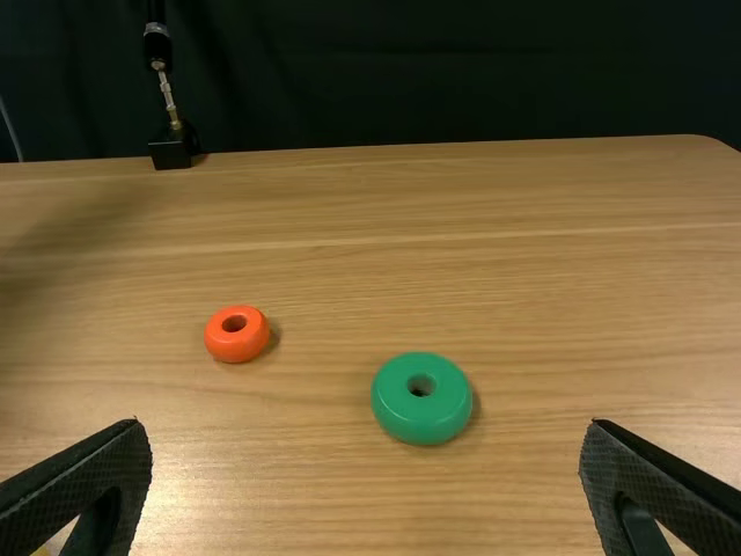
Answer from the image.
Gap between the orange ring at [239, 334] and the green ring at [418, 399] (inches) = 3 inches
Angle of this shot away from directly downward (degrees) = 53 deg
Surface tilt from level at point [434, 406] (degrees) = 2 deg
